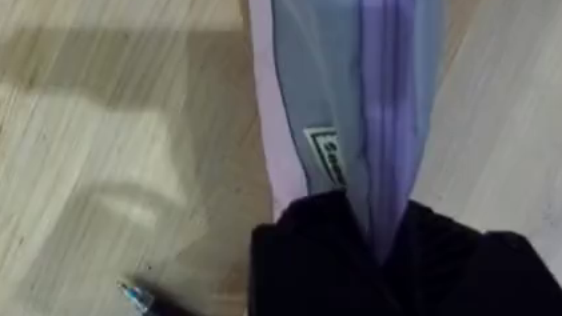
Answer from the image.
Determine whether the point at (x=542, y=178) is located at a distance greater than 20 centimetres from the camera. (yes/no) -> Yes.
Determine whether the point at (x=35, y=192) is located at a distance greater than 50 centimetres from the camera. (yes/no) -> No.
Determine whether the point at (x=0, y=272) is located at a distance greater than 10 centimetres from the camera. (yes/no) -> Yes.
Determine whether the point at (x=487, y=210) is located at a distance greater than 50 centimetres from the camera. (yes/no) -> No.
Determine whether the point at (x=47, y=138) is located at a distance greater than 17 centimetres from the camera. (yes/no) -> Yes.
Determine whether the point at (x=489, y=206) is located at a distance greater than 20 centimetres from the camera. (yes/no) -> Yes.
